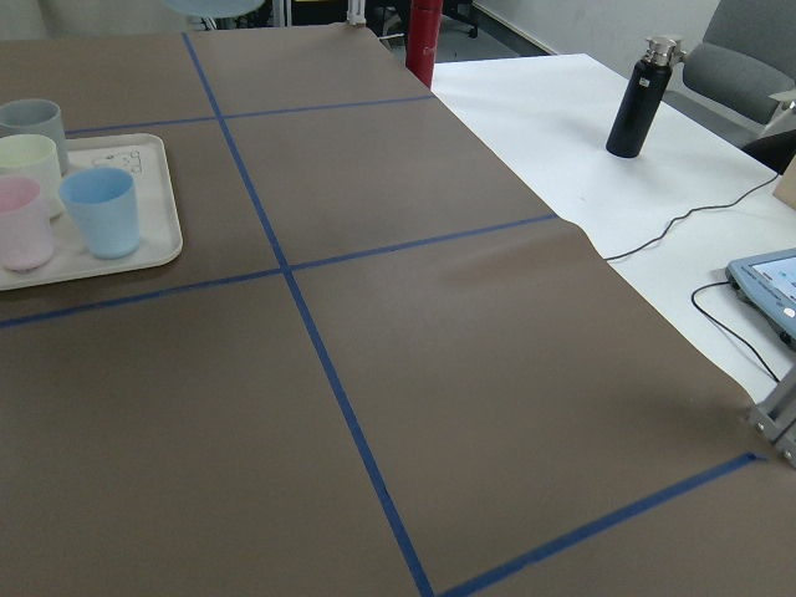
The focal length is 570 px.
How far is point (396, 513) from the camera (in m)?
0.47
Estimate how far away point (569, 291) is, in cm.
70.5
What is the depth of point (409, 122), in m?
1.00
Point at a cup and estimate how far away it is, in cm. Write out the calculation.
Position in the image: (97, 195)
Edges: (93, 168), (108, 257)
Span in the image = √((108 - 93)² + (257 - 168)²) = 90 px
Real span ≈ 10.3 cm
Distance from the camera = focal length × real span / span in the image = 570 × 10.3 / 90 = 65.2 cm
